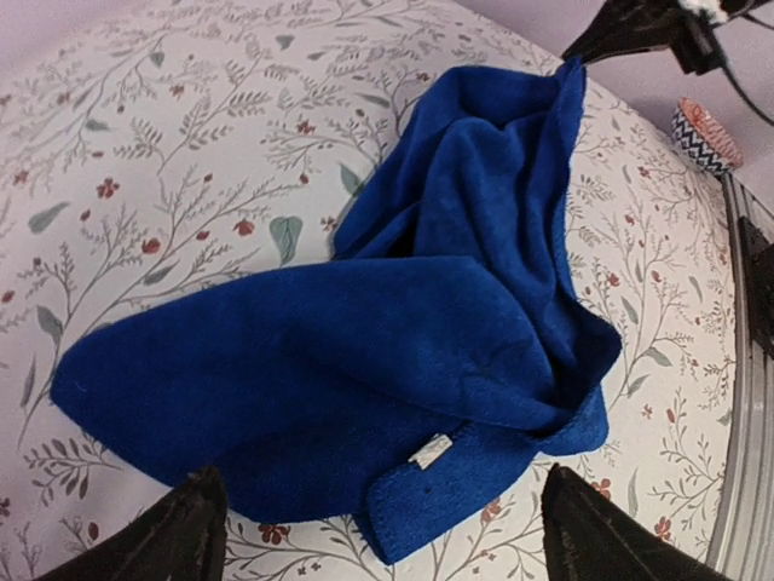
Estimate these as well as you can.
From the jaws, how far left or right is the white tag at (x=442, y=442)?
Answer:
right 2.7 centimeters
Compute the lateral displacement of the blue towel at (x=302, y=380) from the center of the fingertips.
Answer:
left 3.7 centimeters
I need the approach-axis distance from the fingertips to the white tag at (x=442, y=442).
Answer:
roughly 6.9 centimeters
how far ahead along the gripper direction is the blue towel at (x=302, y=380)
Answer:
roughly 8.3 centimeters
